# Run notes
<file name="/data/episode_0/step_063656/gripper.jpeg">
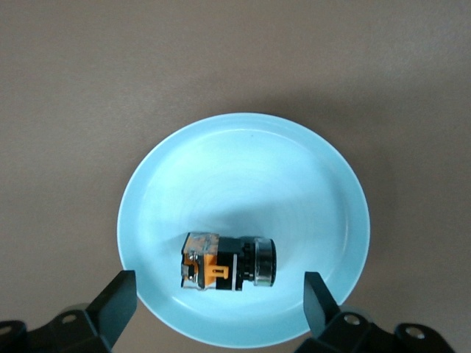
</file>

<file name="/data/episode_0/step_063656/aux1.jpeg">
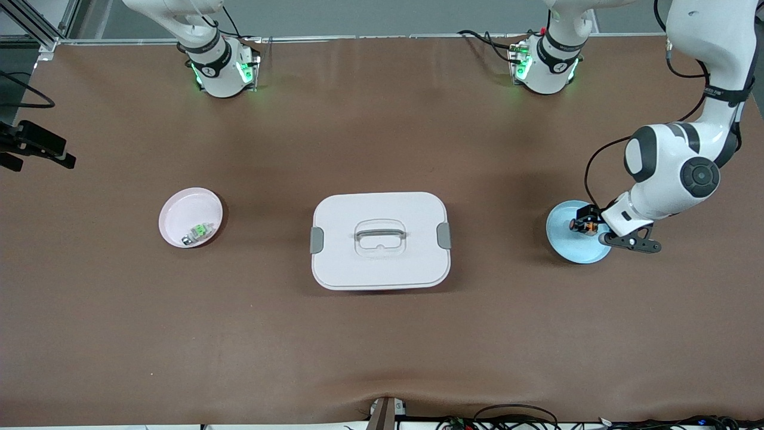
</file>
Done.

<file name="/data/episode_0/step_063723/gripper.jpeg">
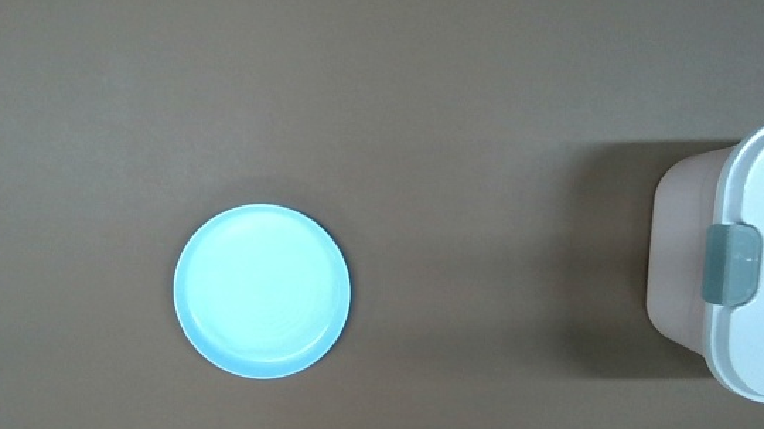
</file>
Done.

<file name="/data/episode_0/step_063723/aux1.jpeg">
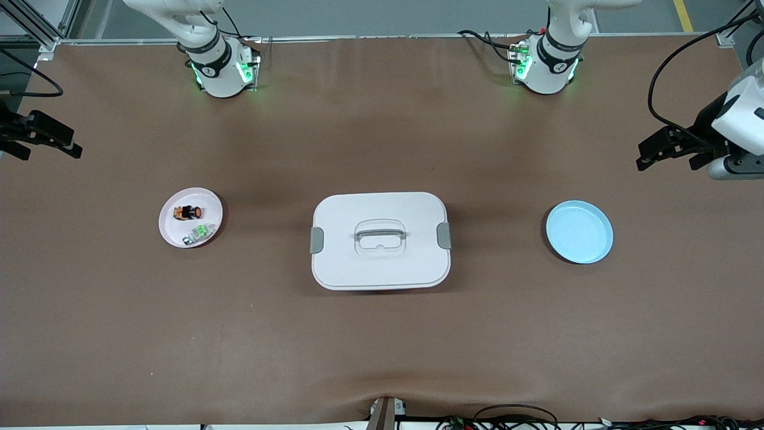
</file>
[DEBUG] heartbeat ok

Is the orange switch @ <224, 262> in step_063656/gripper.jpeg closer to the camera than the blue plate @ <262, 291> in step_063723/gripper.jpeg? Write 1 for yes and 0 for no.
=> 1
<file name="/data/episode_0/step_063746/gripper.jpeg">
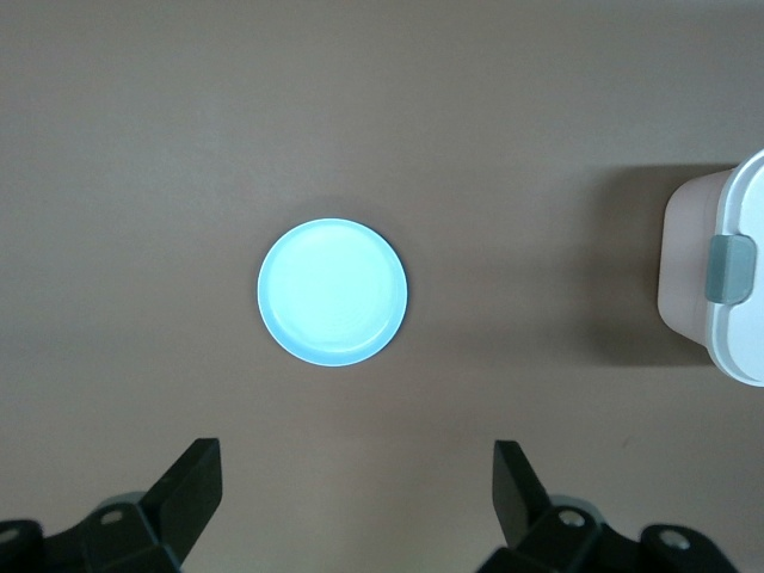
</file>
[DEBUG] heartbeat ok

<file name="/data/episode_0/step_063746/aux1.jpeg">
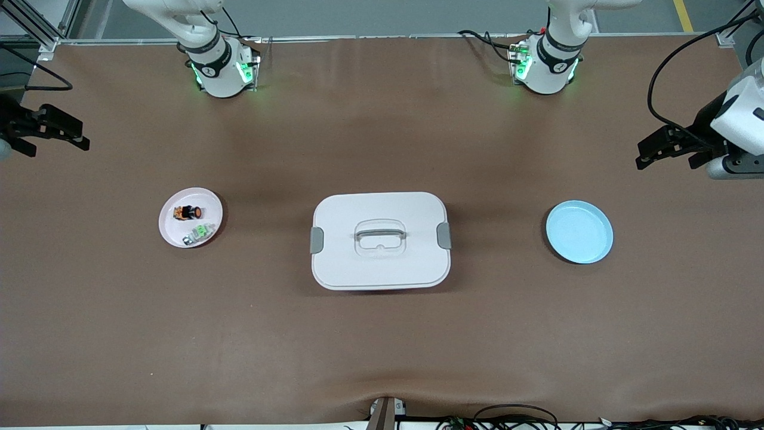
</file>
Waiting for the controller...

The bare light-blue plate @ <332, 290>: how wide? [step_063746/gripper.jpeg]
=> 7.4 inches
